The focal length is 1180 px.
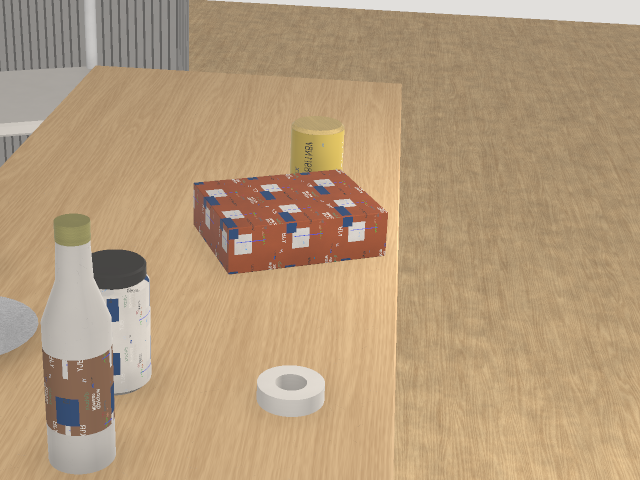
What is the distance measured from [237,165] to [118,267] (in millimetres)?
675

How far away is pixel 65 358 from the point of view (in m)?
0.998

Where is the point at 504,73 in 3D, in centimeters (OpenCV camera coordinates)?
(75.3, -68.0, 481.9)

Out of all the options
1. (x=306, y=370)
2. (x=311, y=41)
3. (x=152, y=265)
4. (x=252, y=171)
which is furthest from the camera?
(x=311, y=41)

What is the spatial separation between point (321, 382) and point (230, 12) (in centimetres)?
463.5

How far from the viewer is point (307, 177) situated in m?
1.581

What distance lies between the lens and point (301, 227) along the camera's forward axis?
1.444 metres

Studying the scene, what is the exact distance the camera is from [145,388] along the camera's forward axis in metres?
1.183

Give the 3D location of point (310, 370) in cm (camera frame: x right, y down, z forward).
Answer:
(-1.0, 13.2, 119.2)

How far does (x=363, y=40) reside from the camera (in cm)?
522.7

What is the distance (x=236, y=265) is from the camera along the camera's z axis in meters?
1.432

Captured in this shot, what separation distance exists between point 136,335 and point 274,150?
0.757 m

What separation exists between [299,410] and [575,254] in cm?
214.2

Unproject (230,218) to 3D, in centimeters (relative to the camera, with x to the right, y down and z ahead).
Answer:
(-10.9, -2.6, 143.9)

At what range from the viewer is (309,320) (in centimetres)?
133.3

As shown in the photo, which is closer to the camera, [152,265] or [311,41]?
[152,265]

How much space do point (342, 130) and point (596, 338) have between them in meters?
1.311

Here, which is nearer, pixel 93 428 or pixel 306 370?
pixel 93 428

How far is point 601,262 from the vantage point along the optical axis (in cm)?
312.2

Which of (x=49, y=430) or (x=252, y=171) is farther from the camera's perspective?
(x=252, y=171)

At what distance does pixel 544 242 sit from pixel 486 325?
0.553 meters

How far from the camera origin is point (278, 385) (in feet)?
3.877

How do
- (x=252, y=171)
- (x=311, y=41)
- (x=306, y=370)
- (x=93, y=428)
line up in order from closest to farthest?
(x=93, y=428) → (x=306, y=370) → (x=252, y=171) → (x=311, y=41)
